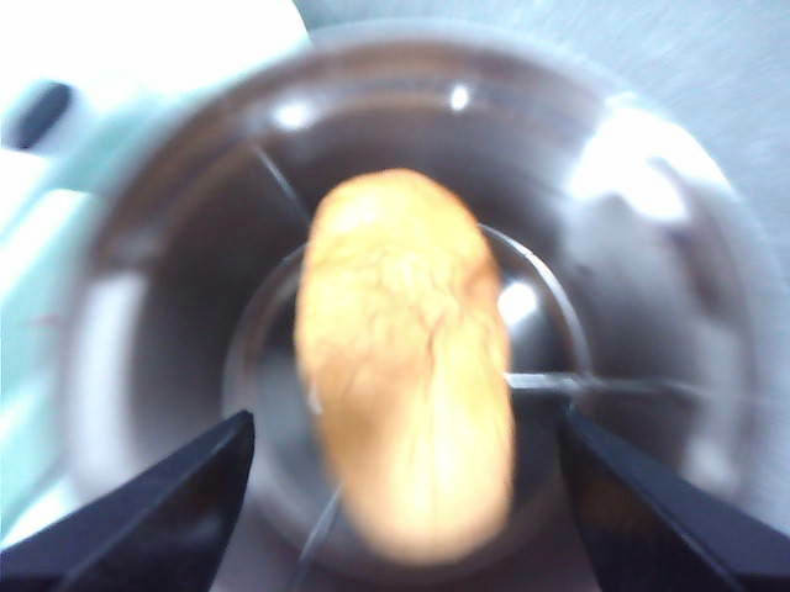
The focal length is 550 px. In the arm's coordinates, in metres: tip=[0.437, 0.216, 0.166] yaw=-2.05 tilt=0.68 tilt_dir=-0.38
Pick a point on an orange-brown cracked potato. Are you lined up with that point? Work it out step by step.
Orange-brown cracked potato: at (406, 358)
Going straight down, the gripper lands at: (409, 427)
Gap right in the picture ~ 0.000 m
Gap up in the picture ~ 0.016 m
Picture right, in the arm's axes = (cos(yaw), sin(yaw)) = (cos(-2.05), sin(-2.05)) = (-0.461, -0.887)
Picture up, in the arm's axes = (-sin(yaw), cos(yaw)) = (0.887, -0.461)
Move = gap right * picture right + gap up * picture up = 0.000 * (-0.461, -0.887) + 0.016 * (0.887, -0.461) = (0.014, -0.007) m
Target = tip + move = (0.437, 0.216) + (0.014, -0.007) = (0.451, 0.209) m
Length of the move = sqrt(0.014**2 + (-0.007)**2) = 0.016 m
Lined up (within 0.02 m)? 0.016 < 0.02, so yes
